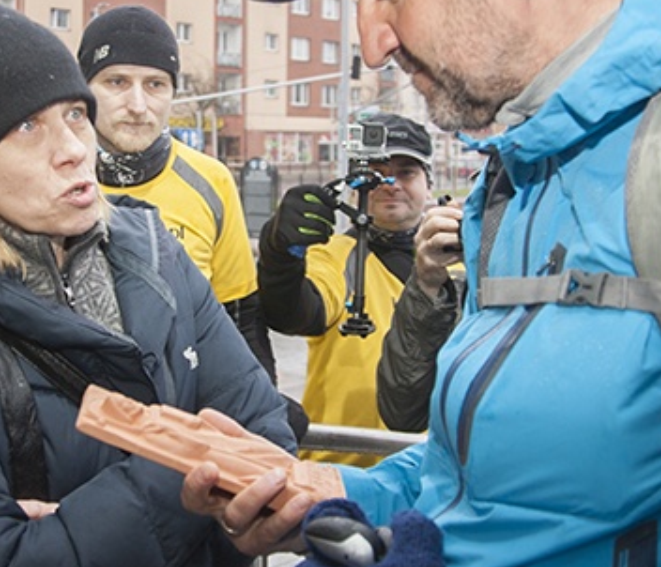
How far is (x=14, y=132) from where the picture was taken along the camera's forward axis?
8.31 ft

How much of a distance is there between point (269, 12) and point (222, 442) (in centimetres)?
6260

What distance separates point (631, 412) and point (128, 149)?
137 inches

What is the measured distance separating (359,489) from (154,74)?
2997 millimetres

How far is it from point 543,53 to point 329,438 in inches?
77.8

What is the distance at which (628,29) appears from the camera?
58.5 inches

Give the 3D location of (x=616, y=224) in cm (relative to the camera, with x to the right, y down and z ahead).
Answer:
(38, -8, 142)

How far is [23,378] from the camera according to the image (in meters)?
2.32

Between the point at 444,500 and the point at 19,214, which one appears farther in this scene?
the point at 19,214

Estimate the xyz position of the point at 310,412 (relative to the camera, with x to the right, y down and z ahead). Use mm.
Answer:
(-77, 505, 4298)

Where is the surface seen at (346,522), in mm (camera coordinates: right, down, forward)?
(23, 339, 1556)

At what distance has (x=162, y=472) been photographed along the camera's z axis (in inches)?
90.1

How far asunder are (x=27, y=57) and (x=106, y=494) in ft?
3.38

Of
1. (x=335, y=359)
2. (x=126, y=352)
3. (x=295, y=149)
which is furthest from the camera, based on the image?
(x=295, y=149)

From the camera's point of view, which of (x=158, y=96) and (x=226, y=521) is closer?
(x=226, y=521)

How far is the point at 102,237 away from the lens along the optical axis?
2.60m

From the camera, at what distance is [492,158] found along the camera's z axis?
189 cm

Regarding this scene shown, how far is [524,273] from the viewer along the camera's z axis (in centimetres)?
157

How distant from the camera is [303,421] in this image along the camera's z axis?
135 inches

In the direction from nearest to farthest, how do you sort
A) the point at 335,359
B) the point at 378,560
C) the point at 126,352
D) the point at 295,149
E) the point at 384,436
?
the point at 378,560, the point at 126,352, the point at 384,436, the point at 335,359, the point at 295,149

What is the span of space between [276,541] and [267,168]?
2817 centimetres

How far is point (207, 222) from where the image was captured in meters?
4.50

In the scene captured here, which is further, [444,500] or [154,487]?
[154,487]
